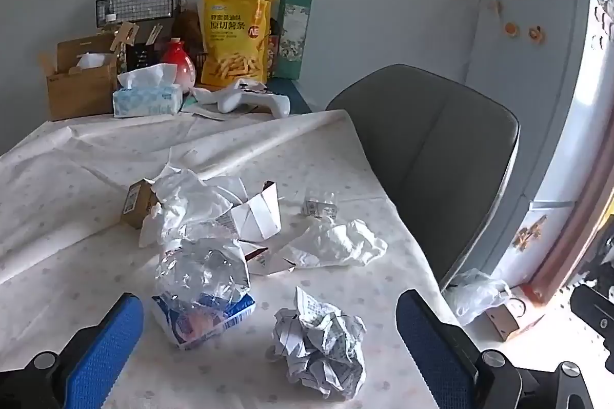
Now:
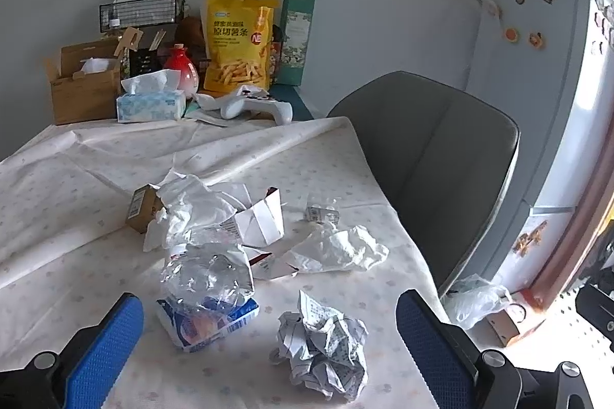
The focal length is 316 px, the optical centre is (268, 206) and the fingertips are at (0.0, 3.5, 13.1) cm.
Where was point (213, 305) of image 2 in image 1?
[208, 301]
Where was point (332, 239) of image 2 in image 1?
[330, 233]
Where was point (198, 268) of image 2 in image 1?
[193, 263]
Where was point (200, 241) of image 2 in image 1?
[196, 236]
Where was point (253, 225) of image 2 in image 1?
[250, 219]
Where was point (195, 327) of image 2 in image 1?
[190, 324]
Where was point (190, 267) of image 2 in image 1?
[185, 263]
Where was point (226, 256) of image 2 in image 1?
[222, 251]
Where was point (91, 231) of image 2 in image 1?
[87, 227]
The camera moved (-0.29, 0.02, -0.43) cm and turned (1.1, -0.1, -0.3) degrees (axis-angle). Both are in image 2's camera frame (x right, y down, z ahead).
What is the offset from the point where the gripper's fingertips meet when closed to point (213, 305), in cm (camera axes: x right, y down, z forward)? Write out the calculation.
Same point in image 1: (208, 301)
Lens distortion: small
With the camera's turn undone = (208, 301) rotated by (-1.1, 0.1, 0.3) degrees = (208, 307)
Parallax in x = 208 - 213 = -5 px, too small to triangulate
Depth ≈ 23.1 cm
Right of the camera ≈ -4.2 cm
Down from the camera ≈ 7.5 cm
From the fingertips = (right, down, depth) - fingertips = (-4.2, 7.5, 23.1) - (0.0, 3.5, 13.1) = (-4.2, 4.0, 10.0) cm
Between the fingers? no
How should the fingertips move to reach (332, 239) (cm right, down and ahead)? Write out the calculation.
Same point in image 1: (330, 233)
Lens distortion: small
With the camera's turn undone = (330, 233) rotated by (-1.1, 0.1, 0.3) degrees = (331, 239)
Parallax in x = 331 - 332 = -1 px, too small to triangulate
Depth ≈ 31.4 cm
Right of the camera = (x - centre x) × depth / focal length = (332 - 268) × 31.4 / 316 = 6.4 cm
Down from the camera = (y - centre y) × depth / focal length = (239 - 206) × 31.4 / 316 = 3.3 cm
From the fingertips = (right, down, depth) - fingertips = (6.4, 3.3, 31.4) - (0.0, 3.5, 13.1) = (6.4, -0.2, 18.3) cm
Between the fingers? no
